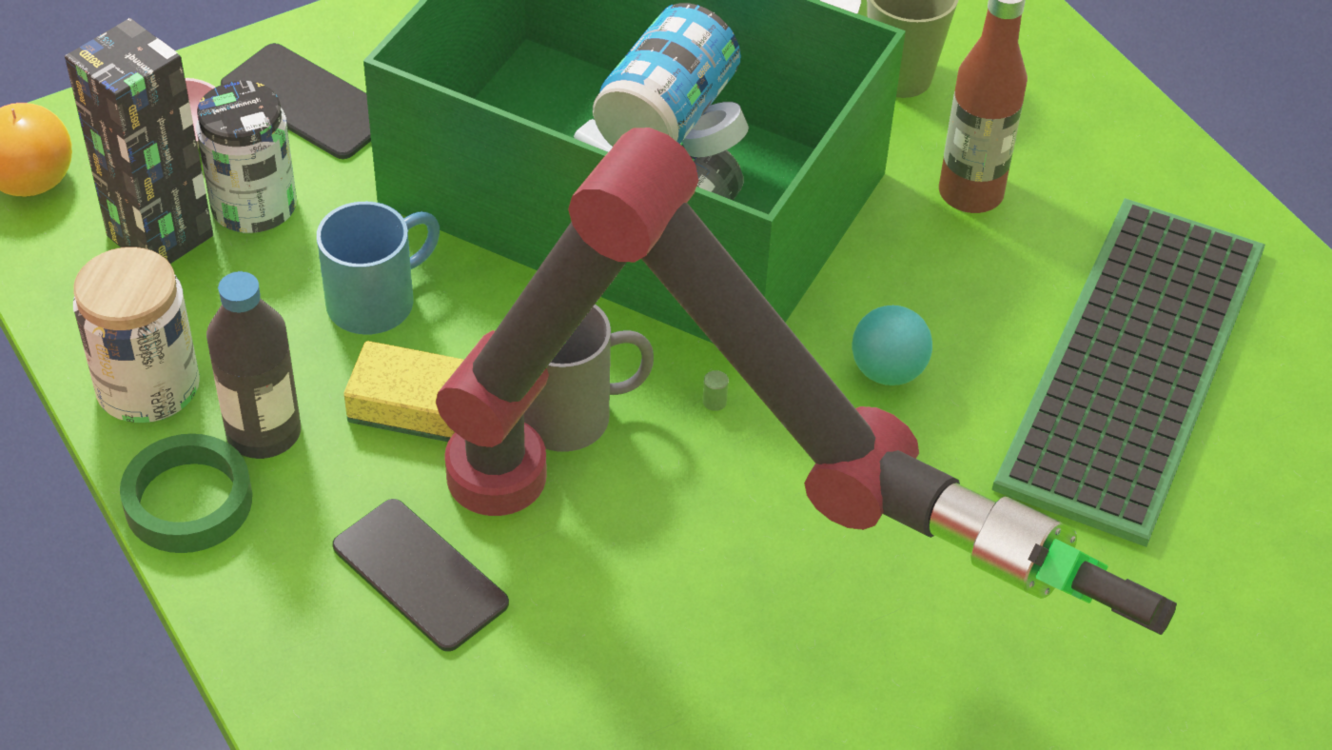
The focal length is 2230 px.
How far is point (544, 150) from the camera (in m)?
1.828
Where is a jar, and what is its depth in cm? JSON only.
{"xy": [245, 156], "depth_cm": 188.6}
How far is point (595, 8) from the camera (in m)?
2.061
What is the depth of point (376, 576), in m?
1.721
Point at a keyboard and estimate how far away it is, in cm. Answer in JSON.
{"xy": [1130, 372], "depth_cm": 187.0}
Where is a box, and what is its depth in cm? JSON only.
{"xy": [141, 141], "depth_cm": 182.1}
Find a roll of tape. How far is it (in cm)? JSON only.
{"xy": [716, 130], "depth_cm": 191.4}
